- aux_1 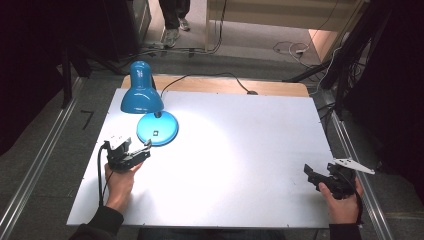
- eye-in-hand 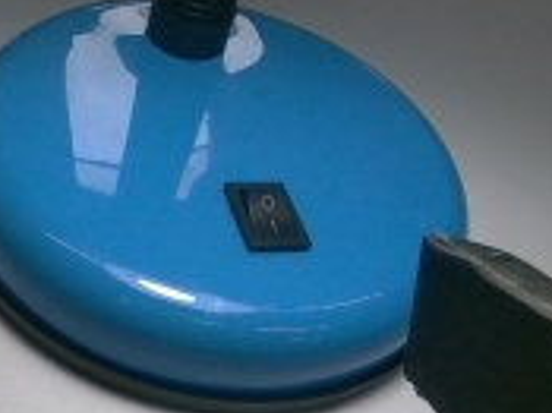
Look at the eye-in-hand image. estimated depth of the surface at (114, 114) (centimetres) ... 17.5
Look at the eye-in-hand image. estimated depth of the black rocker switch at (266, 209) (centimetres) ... 16.3
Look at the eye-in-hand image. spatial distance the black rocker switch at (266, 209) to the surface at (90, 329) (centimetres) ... 5.0
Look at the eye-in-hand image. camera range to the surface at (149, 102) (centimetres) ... 18.3
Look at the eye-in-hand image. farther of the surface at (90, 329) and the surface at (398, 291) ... surface at (398, 291)
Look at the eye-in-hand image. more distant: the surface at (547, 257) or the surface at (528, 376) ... surface at (547, 257)
